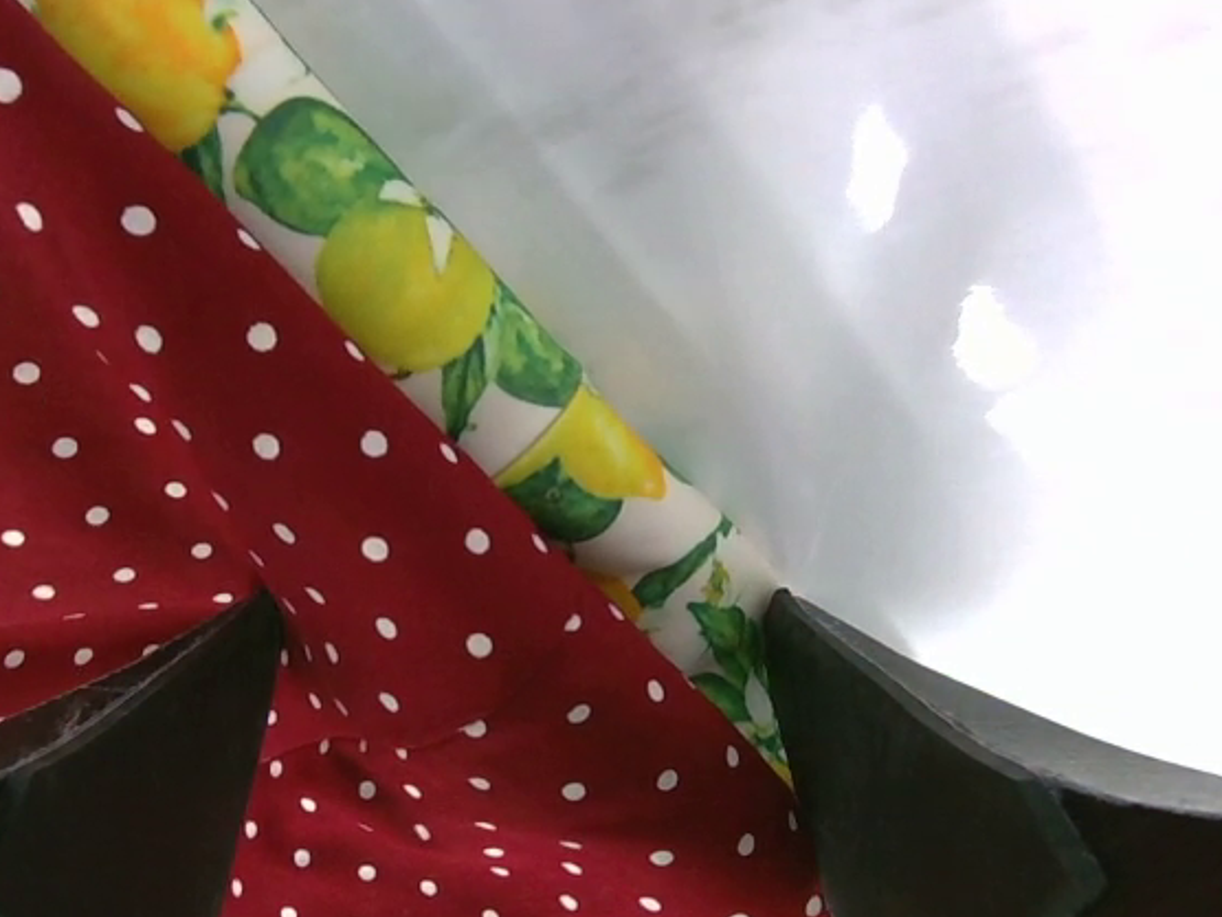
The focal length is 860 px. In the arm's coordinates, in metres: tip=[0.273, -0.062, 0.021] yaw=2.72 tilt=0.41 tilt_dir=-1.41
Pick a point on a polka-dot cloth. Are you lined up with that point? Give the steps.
Polka-dot cloth: pixel (106, 432)
Spot straight below the gripper: (518, 619)
Error right in the image: about -0.063 m
Error up in the image: about 0.035 m
Image right, in the arm's axes = (cos(yaw), sin(yaw)) = (cos(2.72), sin(2.72)) = (-0.912, 0.409)
Image up, in the arm's axes = (-sin(yaw), cos(yaw)) = (-0.409, -0.912)
Move = error right * image right + error up * image up = -0.063 * (-0.912, 0.409) + 0.035 * (-0.409, -0.912) = (0.043, -0.058) m
Target = tip + move = (0.273, -0.062) + (0.043, -0.058) = (0.316, -0.120) m
Length of the move = sqrt(0.043^2 + (-0.058)^2) = 0.072 m
Lined up (within 0.02 m)? 0.072 >= 0.02, so no
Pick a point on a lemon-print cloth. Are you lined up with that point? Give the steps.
Lemon-print cloth: pixel (170, 40)
Spot straight below the gripper: (518, 619)
Error right in the image: about -0.045 m
Error up in the image: about 0.089 m
Image right, in the arm's axes = (cos(yaw), sin(yaw)) = (cos(2.72), sin(2.72)) = (-0.912, 0.409)
Image up, in the arm's axes = (-sin(yaw), cos(yaw)) = (-0.409, -0.912)
Move = error right * image right + error up * image up = -0.045 * (-0.912, 0.409) + 0.089 * (-0.409, -0.912) = (0.005, -0.100) m
Target = tip + move = (0.273, -0.062) + (0.005, -0.100) = (0.278, -0.162) m
Length of the move = sqrt(0.005^2 + (-0.100)^2) = 0.100 m
Lined up (within 0.02 m)? 0.100 >= 0.02, so no
